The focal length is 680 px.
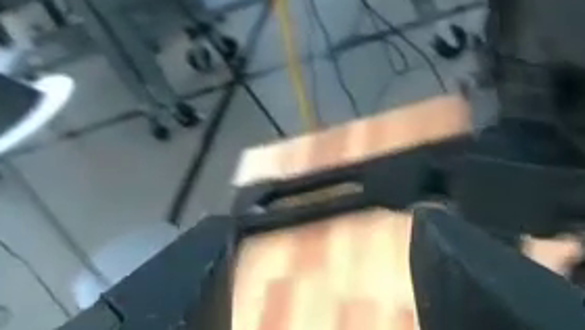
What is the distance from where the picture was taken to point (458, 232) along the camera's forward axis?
0.10 metres

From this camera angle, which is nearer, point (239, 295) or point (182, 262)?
point (182, 262)

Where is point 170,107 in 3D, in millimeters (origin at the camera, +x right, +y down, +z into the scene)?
(-520, -245, 2847)

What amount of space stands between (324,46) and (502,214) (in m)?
2.54

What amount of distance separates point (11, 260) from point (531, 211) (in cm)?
257.5

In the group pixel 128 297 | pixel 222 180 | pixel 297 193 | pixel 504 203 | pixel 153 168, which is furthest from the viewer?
pixel 153 168

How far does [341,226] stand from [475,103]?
8.47 inches

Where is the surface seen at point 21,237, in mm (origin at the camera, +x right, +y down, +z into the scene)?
(-1081, 286, 2677)

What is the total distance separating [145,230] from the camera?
7.508ft

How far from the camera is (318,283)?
2.291ft

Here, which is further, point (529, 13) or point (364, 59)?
point (364, 59)

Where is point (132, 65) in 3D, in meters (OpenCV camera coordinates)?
(-0.645, -0.401, 2.687)

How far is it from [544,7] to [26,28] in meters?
3.62

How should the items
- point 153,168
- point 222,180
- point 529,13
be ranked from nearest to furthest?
1. point 529,13
2. point 222,180
3. point 153,168

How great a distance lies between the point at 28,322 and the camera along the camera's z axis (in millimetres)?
2196

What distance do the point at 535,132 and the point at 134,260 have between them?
1.99 metres

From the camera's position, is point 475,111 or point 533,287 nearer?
point 533,287

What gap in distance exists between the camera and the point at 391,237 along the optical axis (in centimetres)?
70.4

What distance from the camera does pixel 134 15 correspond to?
2.63 m

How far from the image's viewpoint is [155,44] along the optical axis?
277.2 centimetres

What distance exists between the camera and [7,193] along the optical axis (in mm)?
3066

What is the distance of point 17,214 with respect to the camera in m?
2.85

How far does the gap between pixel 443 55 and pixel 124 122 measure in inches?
60.48
